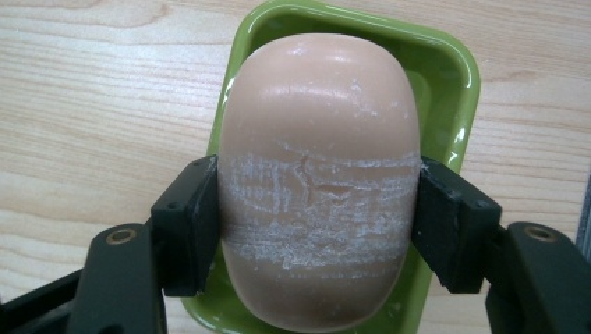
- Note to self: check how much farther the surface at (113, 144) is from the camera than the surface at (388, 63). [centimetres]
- It's 7.1 cm deeper.
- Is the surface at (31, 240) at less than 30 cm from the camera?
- yes
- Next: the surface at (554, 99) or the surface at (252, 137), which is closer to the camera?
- Going with the surface at (252, 137).
